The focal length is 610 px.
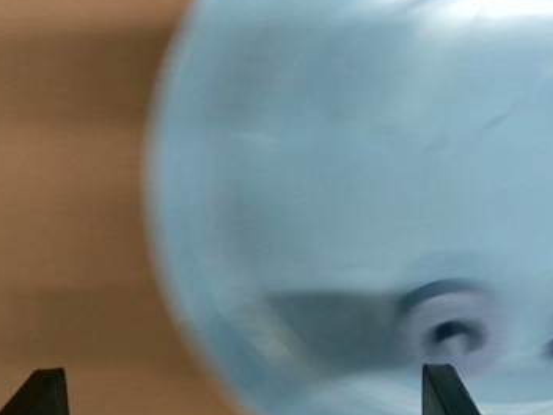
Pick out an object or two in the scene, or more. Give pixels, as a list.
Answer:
- ring-shaped blue letter (454, 330)

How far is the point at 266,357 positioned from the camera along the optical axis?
0.187 metres

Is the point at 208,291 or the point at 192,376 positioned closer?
the point at 208,291

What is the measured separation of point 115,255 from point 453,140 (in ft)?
0.361

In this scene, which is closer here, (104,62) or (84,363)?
(104,62)

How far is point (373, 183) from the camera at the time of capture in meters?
0.177

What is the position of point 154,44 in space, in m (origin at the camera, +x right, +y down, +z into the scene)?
(-0.035, -0.047, 0.173)

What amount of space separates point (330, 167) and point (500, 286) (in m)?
0.063

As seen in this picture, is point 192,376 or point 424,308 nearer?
point 424,308

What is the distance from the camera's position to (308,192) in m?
0.180

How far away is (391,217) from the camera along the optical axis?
18.0cm

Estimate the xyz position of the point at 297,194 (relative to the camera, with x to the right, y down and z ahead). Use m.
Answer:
(0.006, -0.004, 0.180)

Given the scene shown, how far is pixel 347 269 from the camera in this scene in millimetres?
186

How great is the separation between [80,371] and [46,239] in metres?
0.049

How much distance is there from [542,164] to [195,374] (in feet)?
0.423

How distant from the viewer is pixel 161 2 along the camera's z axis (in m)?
0.169

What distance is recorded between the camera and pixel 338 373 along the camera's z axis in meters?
0.194

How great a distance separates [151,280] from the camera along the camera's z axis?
19.8 centimetres
